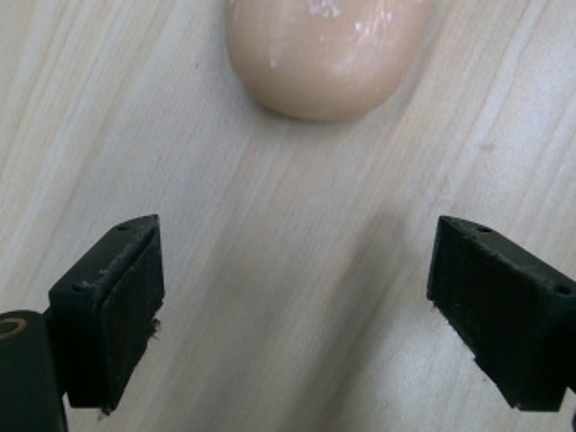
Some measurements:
### Depth order question: does the spot at [150, 128] come after the spot at [85, 267] going away from the camera?
yes

### Need depth of the spot at [85, 171] from the camera. Give it in centimeters.
12.8 centimetres

### For this photo, is the spot at [443, 216] or the spot at [233, 238] closer to the camera?
the spot at [443, 216]

